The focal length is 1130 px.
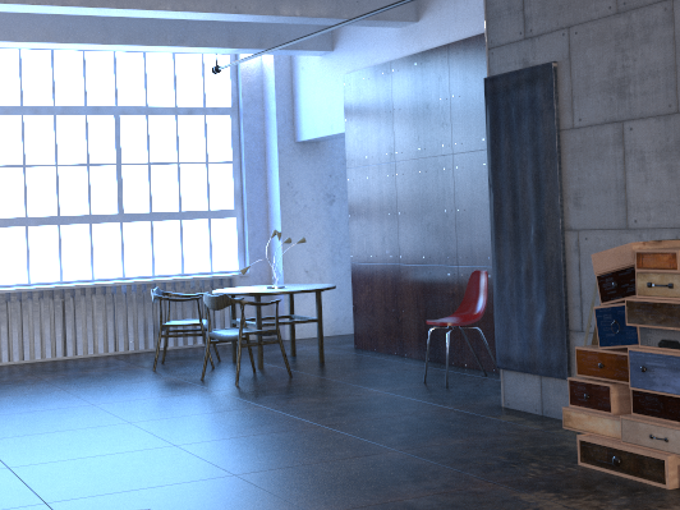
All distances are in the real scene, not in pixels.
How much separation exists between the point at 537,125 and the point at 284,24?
562 cm

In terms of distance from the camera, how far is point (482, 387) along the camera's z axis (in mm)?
9657

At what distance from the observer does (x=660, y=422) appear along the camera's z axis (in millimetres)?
6067

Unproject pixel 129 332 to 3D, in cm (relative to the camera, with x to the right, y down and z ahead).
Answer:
(-252, 93, 1358)

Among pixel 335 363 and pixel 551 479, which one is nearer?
pixel 551 479

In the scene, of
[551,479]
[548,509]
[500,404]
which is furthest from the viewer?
[500,404]

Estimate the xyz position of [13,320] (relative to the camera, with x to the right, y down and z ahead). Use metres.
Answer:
(-3.73, 0.74, 12.97)

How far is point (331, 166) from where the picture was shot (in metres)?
14.6

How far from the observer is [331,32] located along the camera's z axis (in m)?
13.2

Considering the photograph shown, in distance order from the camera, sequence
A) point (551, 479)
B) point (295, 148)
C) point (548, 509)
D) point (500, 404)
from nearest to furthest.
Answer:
1. point (548, 509)
2. point (551, 479)
3. point (500, 404)
4. point (295, 148)

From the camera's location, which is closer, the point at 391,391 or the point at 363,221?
the point at 391,391

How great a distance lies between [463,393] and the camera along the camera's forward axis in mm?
9424

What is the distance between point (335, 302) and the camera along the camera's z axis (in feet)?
48.0

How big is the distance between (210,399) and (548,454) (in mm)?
3645

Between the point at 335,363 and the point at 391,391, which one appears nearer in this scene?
the point at 391,391

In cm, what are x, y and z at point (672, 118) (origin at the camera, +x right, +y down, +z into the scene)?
(202, -83, 687)

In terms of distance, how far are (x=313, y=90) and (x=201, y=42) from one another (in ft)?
5.89

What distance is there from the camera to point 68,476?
6890mm

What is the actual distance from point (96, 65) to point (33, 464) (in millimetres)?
7462

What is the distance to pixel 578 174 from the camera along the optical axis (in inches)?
303

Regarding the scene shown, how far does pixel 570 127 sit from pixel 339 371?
4.24m

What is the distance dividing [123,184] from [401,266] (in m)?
3.94

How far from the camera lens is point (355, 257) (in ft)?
42.4
